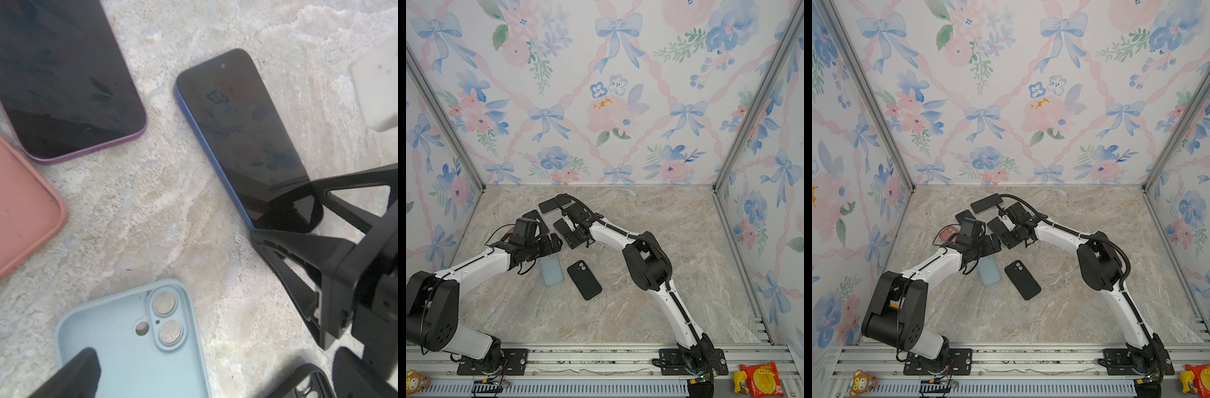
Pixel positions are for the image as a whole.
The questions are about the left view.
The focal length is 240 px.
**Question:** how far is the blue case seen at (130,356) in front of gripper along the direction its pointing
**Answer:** 3.5cm

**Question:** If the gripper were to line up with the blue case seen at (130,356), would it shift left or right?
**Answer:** left

